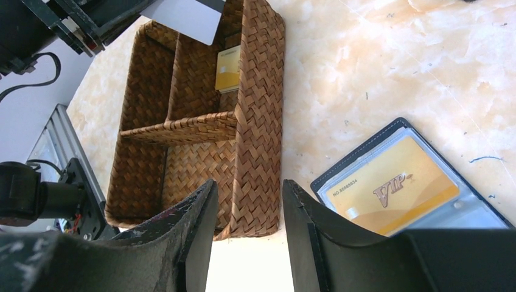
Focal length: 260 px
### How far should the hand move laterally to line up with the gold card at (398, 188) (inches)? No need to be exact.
Maybe 5 inches to the right.

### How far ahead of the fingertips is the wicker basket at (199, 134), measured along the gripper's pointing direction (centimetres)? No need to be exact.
It's 12 centimetres.

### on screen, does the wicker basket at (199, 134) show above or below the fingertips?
The wicker basket at (199, 134) appears above the fingertips in the picture.

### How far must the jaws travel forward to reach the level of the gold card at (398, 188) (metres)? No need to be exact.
Approximately 0.03 metres.

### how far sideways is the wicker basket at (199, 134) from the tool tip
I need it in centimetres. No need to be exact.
Just about 6 centimetres to the left.

